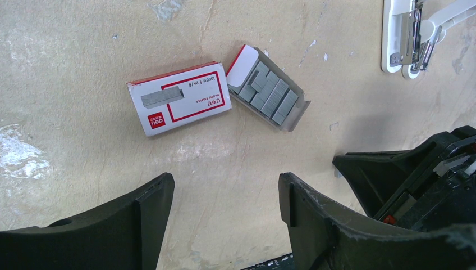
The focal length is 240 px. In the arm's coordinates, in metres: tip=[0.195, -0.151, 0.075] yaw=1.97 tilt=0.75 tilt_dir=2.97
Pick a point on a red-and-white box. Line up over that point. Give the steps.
Red-and-white box: at (179, 97)
Where the gripper would land: (197, 151)
Error right in the image ≈ -0.017 m
Error up in the image ≈ 0.046 m
Image right, in the arm's axes = (cos(yaw), sin(yaw)) = (cos(1.97), sin(1.97)) = (-0.389, 0.921)
Image up, in the arm's axes = (-sin(yaw), cos(yaw)) = (-0.921, -0.389)
Move = error right × image right + error up × image up = -0.017 × (-0.389, 0.921) + 0.046 × (-0.921, -0.389) = (-0.036, -0.034) m
Goal = tip + move = (0.195, -0.151) + (-0.036, -0.034) = (0.159, -0.185) m
Distance to move = √((-0.036)² + (-0.034)²) = 0.050 m
Already lined up (within 0.02 m)? 0.050 ≥ 0.02, so no
